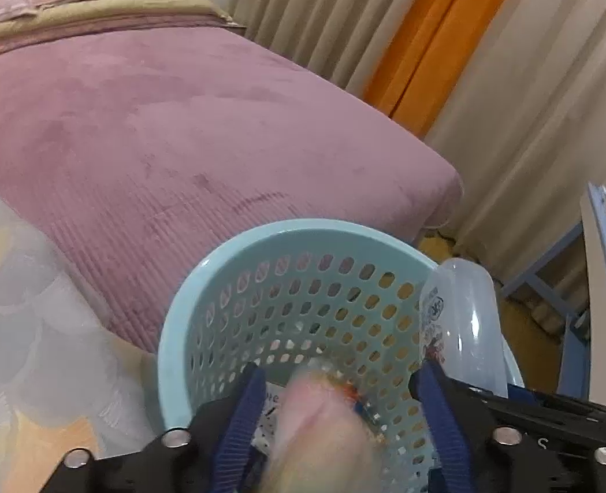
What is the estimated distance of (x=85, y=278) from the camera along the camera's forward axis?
37.4cm

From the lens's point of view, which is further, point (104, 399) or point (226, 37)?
point (226, 37)

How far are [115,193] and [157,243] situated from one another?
12.7 centimetres

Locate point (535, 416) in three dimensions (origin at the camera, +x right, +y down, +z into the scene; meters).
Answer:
(0.087, 0.063, 0.102)

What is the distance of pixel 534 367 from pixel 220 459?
166.3cm

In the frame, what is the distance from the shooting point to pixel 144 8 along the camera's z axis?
116.2 cm

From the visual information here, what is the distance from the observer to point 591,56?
3.115 feet

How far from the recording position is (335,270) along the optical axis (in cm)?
32.2

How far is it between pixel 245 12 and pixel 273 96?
1650 mm

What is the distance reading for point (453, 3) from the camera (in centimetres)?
126.0

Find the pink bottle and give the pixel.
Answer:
(320,453)

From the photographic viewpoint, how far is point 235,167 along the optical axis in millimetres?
625

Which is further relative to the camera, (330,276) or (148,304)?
(148,304)

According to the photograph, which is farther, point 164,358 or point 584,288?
point 584,288

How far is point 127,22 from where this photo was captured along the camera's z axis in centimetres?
113.3

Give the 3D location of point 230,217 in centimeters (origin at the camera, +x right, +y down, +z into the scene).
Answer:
(-10.9, -4.5, 53.0)

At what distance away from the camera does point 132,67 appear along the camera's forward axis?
859mm

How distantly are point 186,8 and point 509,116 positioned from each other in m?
1.53
